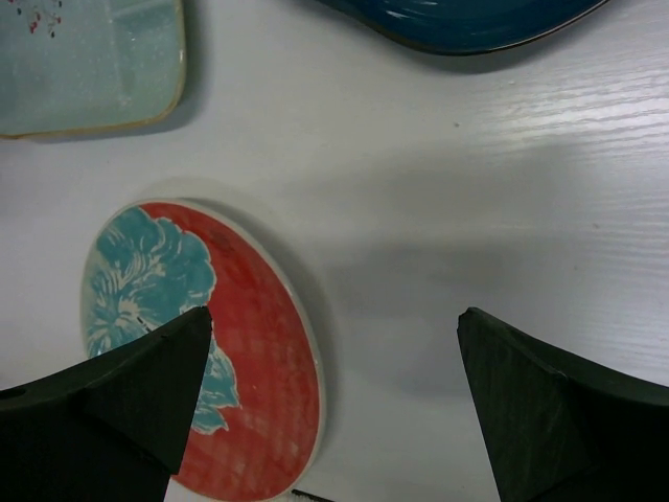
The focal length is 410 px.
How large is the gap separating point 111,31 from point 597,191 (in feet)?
0.973

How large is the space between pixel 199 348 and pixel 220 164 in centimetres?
15.5

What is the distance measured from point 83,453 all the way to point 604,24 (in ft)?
0.705

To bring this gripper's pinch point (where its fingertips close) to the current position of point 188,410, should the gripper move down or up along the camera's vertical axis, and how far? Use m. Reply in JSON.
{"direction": "down", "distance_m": 0.025}

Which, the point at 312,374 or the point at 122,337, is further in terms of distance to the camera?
the point at 122,337

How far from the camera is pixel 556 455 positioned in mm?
84

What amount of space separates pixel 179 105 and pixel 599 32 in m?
0.230

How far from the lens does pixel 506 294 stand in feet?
0.652

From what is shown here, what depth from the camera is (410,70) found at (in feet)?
0.643

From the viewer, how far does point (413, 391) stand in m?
0.233

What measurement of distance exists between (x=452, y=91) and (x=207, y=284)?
18.6cm

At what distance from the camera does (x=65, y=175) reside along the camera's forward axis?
33.1 centimetres

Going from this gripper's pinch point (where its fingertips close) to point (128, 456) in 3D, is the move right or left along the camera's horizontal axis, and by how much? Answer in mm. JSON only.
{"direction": "left", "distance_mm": 44}

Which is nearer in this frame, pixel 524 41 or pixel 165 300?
pixel 524 41

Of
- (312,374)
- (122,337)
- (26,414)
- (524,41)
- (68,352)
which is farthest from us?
(68,352)

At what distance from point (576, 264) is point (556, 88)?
0.076 metres

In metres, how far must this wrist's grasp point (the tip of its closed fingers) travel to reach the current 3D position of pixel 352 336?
0.097

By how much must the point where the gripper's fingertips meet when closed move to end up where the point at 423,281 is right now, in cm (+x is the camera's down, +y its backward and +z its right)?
(-0.8, -6.7, 4.6)

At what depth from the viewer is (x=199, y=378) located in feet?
0.441

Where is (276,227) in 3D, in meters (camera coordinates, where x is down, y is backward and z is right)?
(-0.017, -0.250, -0.040)

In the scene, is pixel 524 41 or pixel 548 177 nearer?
pixel 524 41

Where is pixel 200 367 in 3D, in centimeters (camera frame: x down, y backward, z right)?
(3.7, -13.5, -4.7)

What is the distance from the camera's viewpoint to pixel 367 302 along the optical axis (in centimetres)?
23.3

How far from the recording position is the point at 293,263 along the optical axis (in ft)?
0.819

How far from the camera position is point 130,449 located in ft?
0.295

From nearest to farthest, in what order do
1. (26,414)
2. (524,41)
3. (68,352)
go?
(26,414) < (524,41) < (68,352)

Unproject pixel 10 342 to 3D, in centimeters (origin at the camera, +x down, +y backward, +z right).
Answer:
(9.2, -43.3, -35.3)
